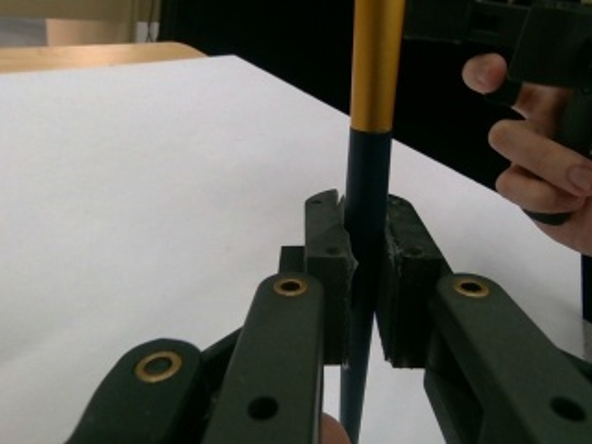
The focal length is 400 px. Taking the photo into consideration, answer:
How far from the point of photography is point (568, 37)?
0.397 ft

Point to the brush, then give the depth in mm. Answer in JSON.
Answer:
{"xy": [376, 84], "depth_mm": 77}

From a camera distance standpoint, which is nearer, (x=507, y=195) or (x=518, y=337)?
(x=518, y=337)

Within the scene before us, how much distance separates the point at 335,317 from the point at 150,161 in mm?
267

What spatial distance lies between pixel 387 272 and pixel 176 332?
14.7 cm

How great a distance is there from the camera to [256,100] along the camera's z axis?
464 mm

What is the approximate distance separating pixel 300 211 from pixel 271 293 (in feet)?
0.802

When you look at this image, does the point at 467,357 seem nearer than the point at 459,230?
Yes

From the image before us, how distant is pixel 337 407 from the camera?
0.637ft

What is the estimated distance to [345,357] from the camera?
3.27 inches

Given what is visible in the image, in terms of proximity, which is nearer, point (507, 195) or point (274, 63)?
point (507, 195)

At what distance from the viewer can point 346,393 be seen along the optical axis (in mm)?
114

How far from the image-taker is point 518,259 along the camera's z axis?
350 mm

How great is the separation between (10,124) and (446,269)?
33.1 centimetres

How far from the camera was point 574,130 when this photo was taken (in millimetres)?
192

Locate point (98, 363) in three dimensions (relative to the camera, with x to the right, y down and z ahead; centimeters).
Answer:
(-8.6, 6.2, 18.0)

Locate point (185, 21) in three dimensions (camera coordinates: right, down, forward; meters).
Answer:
(-0.356, -0.652, 1.315)

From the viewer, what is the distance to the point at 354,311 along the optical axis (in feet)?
0.318
